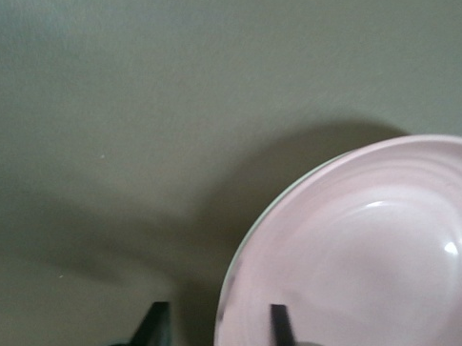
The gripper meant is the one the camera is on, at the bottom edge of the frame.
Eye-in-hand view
### The pink plate at pixel (401, 254) - right of the hand or not?
Yes.

### Estimate how far from the lens the pink plate at pixel (401, 254) is. (in inches)
8.1

### Relative to the claw's center line in the wrist camera, how far up or down is the pink plate at pixel (401, 254)? (in inches) Use signs: + is down.
-1.0

